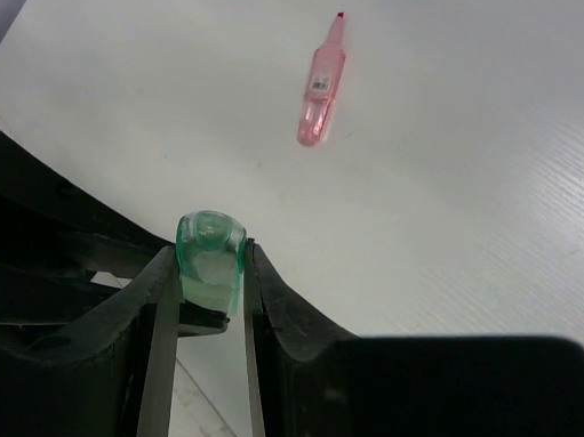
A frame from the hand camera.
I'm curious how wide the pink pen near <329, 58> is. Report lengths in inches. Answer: Just about 1.0 inches.
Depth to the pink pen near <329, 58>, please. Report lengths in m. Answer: Roughly 0.378 meters.
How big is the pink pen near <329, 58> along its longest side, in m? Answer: Maybe 0.118 meters.
